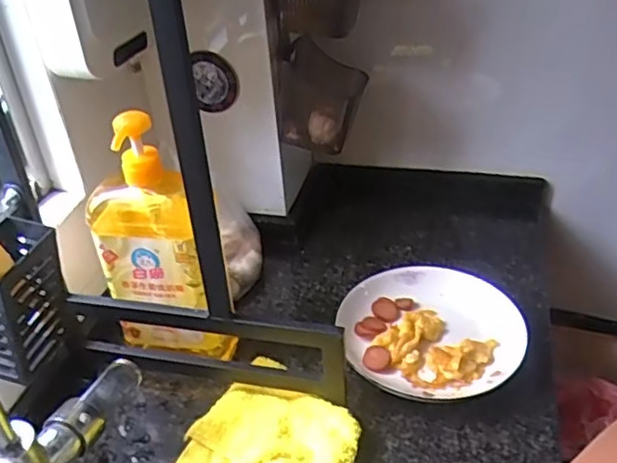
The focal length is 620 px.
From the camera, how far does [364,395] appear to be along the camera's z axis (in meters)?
0.625

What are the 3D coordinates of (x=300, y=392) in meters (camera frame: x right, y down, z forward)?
(-0.008, 0.155, 0.598)

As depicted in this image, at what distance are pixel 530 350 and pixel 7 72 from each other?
604 millimetres

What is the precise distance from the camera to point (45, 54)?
0.605m

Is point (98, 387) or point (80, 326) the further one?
point (80, 326)

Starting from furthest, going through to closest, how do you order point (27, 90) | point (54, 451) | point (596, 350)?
point (596, 350), point (27, 90), point (54, 451)

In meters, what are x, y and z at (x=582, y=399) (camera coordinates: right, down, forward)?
(0.345, 0.211, 0.784)

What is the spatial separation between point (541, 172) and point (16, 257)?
68.4cm

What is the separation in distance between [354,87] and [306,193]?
0.189 meters

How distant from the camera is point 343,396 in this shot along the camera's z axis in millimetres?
584

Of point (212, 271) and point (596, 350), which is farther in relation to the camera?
point (596, 350)

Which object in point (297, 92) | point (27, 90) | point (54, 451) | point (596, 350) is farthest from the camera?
point (596, 350)

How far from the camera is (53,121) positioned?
2.133ft

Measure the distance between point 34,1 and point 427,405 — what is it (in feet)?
1.748

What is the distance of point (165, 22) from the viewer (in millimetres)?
413

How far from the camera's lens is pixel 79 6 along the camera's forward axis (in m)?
0.571

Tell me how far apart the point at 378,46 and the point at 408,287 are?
0.681m

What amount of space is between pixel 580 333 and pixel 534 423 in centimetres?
29.6

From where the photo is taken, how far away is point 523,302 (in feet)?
2.378

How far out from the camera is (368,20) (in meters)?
1.190

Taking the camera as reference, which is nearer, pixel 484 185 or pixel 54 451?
pixel 54 451

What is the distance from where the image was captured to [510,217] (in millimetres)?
873

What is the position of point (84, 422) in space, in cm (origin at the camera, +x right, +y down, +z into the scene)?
(-19.2, 16.3, 53.1)
